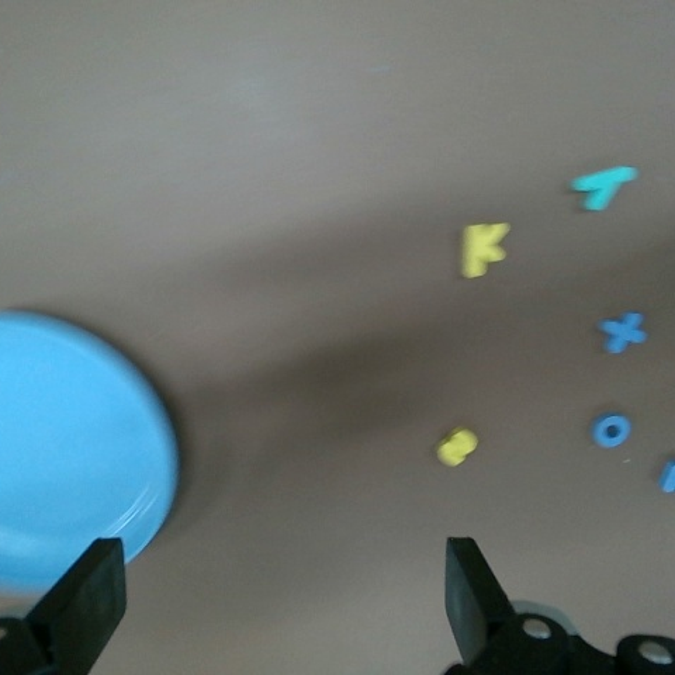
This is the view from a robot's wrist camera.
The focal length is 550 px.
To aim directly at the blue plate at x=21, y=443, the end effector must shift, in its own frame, down.
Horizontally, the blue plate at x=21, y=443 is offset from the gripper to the left.
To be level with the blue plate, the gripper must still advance 0.196 m.
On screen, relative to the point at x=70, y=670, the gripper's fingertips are higher.
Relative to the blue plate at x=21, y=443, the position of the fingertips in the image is lower.
